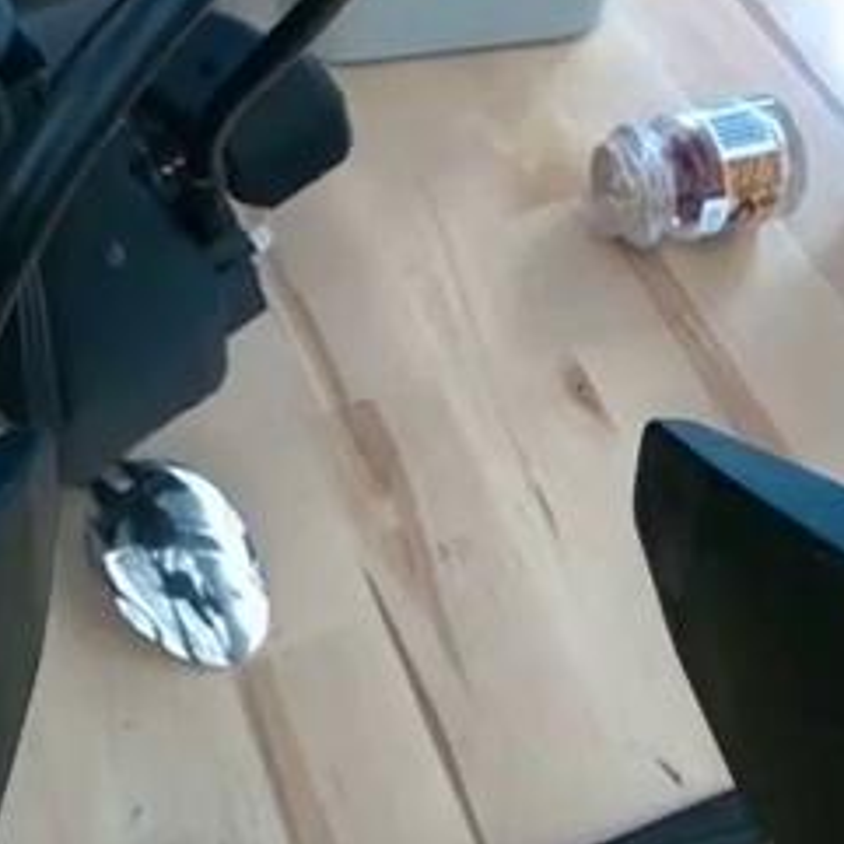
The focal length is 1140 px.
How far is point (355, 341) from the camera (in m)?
0.36
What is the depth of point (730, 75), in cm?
41.6
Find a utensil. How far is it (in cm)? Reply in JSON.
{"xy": [173, 548], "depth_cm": 30.4}
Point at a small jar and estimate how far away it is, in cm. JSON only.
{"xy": [695, 173], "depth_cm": 34.9}
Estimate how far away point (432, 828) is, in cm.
28.3
